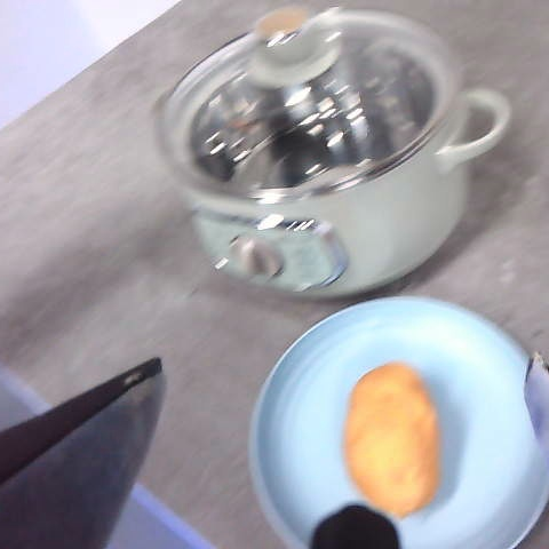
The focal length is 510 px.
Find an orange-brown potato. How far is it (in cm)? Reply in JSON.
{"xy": [390, 434], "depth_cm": 30.5}
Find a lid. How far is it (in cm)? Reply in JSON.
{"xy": [309, 105], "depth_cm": 49.5}
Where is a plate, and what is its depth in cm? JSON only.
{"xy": [494, 488], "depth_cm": 32.9}
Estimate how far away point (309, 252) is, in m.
0.37
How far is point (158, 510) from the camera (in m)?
0.37
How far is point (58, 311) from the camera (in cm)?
49.9
